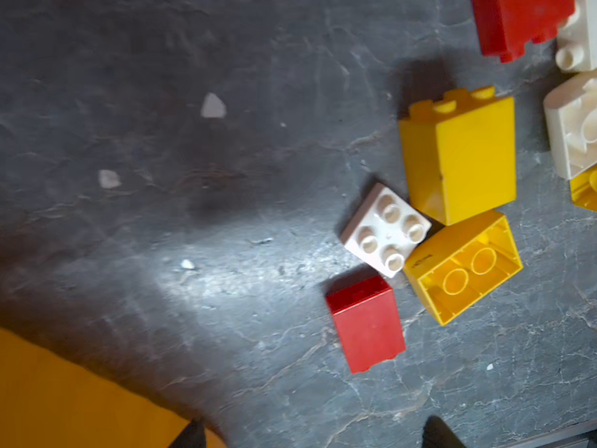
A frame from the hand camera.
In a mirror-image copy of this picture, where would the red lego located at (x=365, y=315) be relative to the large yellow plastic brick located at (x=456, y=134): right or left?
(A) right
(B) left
A
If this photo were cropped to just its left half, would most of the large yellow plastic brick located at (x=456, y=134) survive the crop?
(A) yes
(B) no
B
